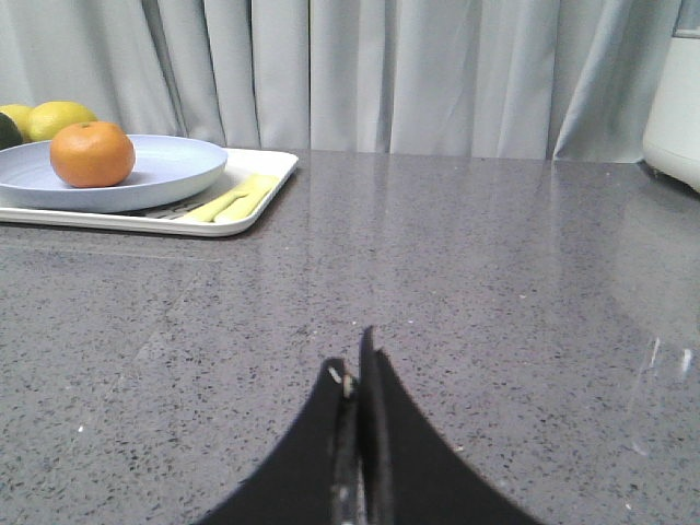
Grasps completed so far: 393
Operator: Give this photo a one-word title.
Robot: Countertop
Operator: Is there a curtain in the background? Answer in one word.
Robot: Yes
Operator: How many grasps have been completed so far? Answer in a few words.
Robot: 393 grasps
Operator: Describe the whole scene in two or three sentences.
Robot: A speckled grey surface stretches across most of the view, with pale curtain-like fabric hanging behind it. At the back left, a light-coloured dish with an orange fruit sits on a white tray, with yellow items nearby. A dark gripper reaches in from the bottom, and part of a white rounded object shows at the right edge.
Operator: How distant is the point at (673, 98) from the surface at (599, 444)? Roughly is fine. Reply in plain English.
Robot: Measured in 3D, the distance from the surface at (599, 444) to the point at (673, 98) is 50 centimeters.
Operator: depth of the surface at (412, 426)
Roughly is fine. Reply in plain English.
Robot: The camera depth at the surface at (412, 426) is 8 centimeters.
